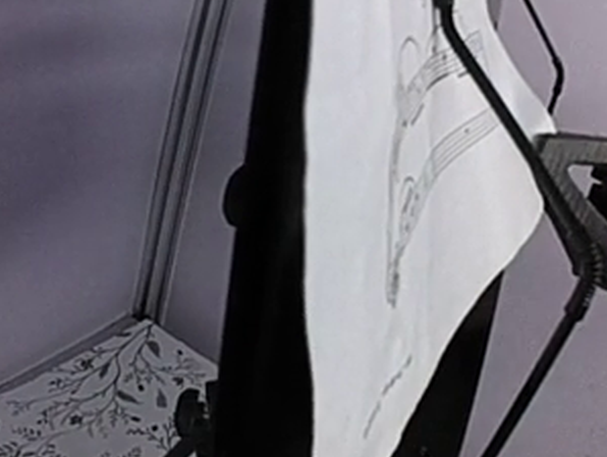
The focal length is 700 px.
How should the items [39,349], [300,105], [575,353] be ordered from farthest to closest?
[39,349]
[575,353]
[300,105]

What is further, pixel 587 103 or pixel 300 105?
pixel 587 103

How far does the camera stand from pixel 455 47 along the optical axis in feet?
0.52

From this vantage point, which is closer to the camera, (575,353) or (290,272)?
(290,272)

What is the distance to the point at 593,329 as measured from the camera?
2.131 ft

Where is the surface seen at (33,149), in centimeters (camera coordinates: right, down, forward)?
(-25.4, -7.2, 61.7)

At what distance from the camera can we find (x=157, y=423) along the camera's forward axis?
2.399 feet

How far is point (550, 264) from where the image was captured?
649 millimetres

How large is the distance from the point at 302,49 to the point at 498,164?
0.14 m

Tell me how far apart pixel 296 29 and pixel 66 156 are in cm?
63.6

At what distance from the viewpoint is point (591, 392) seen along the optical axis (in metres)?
0.67

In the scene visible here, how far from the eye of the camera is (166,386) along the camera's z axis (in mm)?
786

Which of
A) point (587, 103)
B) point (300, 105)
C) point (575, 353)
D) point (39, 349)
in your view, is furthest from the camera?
point (39, 349)

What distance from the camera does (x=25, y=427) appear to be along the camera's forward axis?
666 millimetres

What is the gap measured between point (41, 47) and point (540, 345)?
0.56 metres

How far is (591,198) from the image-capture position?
272 millimetres

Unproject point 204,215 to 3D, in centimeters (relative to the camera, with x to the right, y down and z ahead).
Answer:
(-12.0, -1.6, 84.1)

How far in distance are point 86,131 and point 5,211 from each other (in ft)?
0.39

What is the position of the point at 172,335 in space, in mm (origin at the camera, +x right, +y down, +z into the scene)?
(-177, 146, 923)

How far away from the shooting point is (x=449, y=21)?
152 mm

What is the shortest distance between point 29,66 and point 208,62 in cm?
24.6

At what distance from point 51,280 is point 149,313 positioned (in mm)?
205
